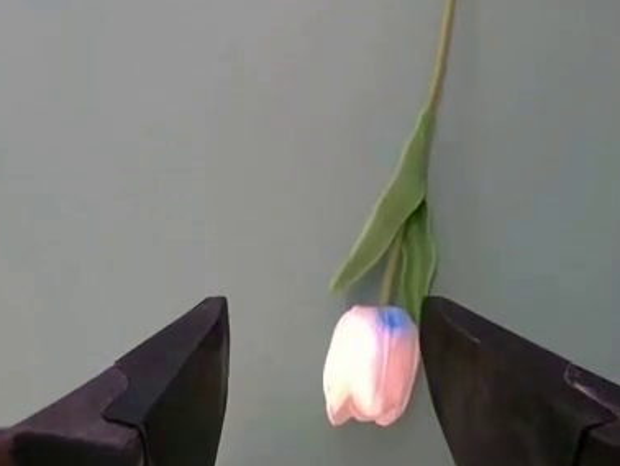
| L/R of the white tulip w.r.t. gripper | Right. |
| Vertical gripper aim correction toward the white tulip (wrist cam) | Down. |
